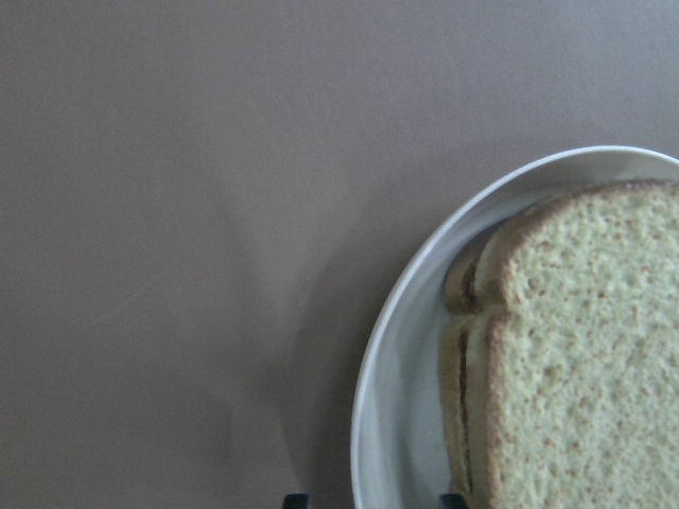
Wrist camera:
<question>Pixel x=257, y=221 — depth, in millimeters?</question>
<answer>165</answer>
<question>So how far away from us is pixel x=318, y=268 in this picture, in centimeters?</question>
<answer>17.3</answer>
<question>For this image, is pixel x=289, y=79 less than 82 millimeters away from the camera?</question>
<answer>no</answer>
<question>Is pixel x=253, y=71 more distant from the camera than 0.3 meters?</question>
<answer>no</answer>
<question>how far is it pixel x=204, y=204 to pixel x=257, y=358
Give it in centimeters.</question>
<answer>5.5</answer>
